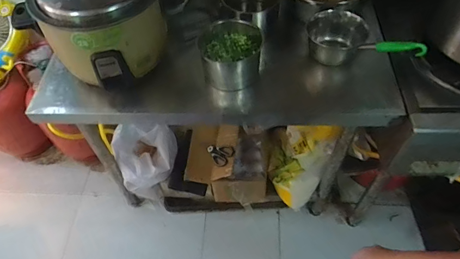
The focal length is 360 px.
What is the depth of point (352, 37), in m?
0.843
